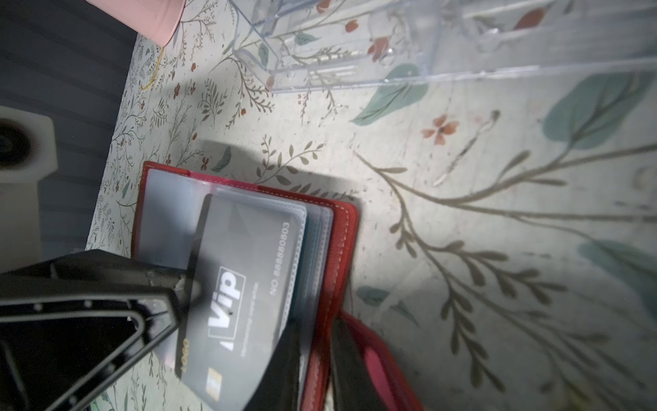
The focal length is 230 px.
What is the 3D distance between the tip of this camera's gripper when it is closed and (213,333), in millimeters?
49

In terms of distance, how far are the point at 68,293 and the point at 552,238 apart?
0.17 meters

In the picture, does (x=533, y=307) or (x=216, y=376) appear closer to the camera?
(x=533, y=307)

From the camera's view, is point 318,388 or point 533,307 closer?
point 533,307

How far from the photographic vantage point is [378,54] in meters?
0.10

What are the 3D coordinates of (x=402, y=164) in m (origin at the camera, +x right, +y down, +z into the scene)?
(0.034, -0.014, 0.092)

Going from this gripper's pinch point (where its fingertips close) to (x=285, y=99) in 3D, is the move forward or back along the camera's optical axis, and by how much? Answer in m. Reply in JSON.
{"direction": "forward", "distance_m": 0.047}

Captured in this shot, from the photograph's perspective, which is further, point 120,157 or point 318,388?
point 120,157

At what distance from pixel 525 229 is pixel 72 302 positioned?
0.556 ft

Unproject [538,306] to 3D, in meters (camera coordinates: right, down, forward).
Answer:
(0.060, 0.027, 0.063)

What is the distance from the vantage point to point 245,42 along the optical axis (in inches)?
7.13

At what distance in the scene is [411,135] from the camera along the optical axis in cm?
9.1

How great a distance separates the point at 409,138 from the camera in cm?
9.1

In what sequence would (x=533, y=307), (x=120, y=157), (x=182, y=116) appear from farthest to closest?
(x=120, y=157), (x=182, y=116), (x=533, y=307)

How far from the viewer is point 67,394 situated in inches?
3.70

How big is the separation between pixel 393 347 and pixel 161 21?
39.7 centimetres

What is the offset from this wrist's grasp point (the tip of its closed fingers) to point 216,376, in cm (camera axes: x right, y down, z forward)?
(-4.5, 2.1, 0.6)

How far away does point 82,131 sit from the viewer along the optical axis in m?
0.44

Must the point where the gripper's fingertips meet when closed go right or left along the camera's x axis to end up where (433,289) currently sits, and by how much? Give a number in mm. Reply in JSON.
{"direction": "right", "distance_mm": 39}

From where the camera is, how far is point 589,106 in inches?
2.46

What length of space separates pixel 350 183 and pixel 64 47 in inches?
24.12

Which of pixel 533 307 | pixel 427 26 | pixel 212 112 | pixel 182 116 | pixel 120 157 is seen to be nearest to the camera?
pixel 533 307

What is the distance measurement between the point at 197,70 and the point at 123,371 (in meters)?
0.24

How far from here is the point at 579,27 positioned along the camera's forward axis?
6.6 centimetres

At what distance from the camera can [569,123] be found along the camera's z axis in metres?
0.07

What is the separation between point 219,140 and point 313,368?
163 millimetres

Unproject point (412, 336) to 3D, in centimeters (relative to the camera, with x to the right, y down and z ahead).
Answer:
(3.3, 4.4, 8.0)
